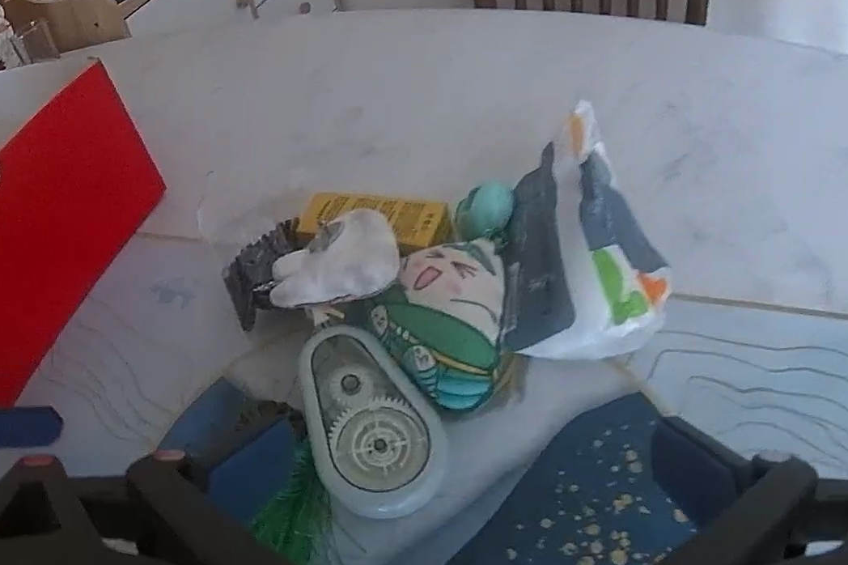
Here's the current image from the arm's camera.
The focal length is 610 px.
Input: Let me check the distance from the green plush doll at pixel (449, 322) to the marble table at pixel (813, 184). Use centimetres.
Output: Close to 23.8 centimetres.
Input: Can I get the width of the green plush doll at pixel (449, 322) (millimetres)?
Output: Probably around 54 millimetres.
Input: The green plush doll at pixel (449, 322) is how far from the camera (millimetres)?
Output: Around 229 millimetres.
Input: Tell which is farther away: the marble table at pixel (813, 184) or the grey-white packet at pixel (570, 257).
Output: The marble table is further.
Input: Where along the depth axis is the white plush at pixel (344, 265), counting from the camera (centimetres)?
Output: About 23.6 centimetres.
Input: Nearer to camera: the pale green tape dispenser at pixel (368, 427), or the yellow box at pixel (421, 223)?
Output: The pale green tape dispenser, I think.
